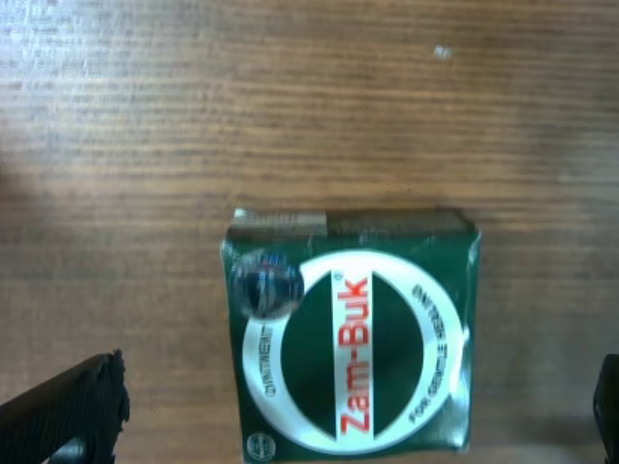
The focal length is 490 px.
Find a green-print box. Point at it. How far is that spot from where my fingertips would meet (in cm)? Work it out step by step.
Where the fingertips would meet: pixel (359, 379), depth ≈ 9.5 cm
Green-print box: pixel (351, 280), depth ≈ 11.9 cm
Ahead = object depth - fingertip depth = 11.9 - 9.5 = 2.4 cm
Right of the fingertips ≈ -0.2 cm
Down from the fingertips ≈ -1.6 cm
Distance = sqrt(ahead^2 + right^2 + down^2) = sqrt(2.4^2 + (-0.2)^2 + (-1.6)^2) = 2.9 cm
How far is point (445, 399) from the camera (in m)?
0.129
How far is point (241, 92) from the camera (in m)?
0.130
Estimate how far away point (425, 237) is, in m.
0.120
